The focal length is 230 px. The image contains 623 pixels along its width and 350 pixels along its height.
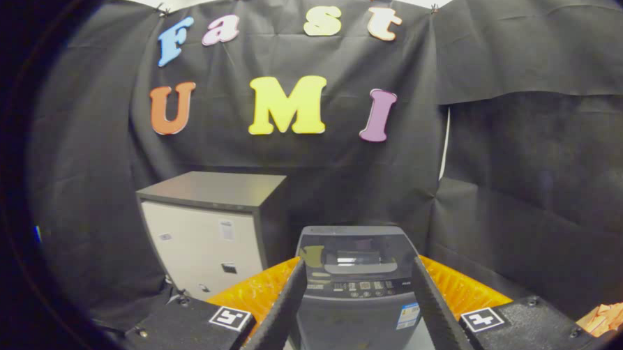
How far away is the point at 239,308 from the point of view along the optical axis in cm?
8.7

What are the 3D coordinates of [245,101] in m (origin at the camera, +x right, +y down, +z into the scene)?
(-0.334, -0.396, 1.002)

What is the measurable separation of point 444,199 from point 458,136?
361 mm

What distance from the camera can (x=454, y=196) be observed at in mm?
873

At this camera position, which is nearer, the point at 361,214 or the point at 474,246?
the point at 474,246

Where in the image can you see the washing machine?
[358,297]

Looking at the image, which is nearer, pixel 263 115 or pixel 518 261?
pixel 518 261

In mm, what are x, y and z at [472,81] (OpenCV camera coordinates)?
(632, -452, 667)

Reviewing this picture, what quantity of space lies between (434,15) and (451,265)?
1.57 metres

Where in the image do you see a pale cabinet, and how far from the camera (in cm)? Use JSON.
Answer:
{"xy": [207, 233], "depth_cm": 50.8}

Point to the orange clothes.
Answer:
(612, 316)

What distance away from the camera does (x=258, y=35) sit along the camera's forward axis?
0.93m

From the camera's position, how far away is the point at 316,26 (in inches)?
35.88

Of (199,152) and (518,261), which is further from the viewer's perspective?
(199,152)

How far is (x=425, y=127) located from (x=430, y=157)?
171mm

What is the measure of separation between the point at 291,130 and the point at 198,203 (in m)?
0.65

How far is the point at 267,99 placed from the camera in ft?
3.26

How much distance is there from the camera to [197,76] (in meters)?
0.98

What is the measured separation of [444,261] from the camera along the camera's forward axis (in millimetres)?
870

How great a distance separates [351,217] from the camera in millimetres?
1151
